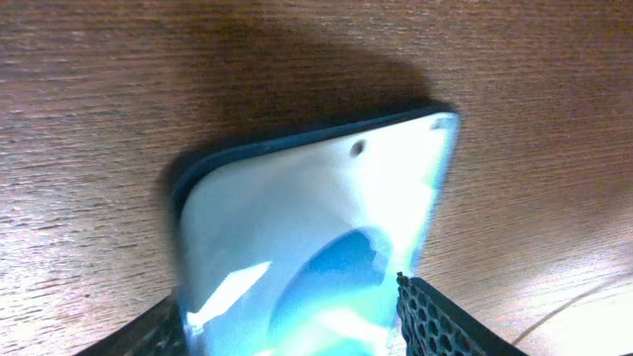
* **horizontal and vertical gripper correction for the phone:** 3 mm left; 29 mm up
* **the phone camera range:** 83 mm
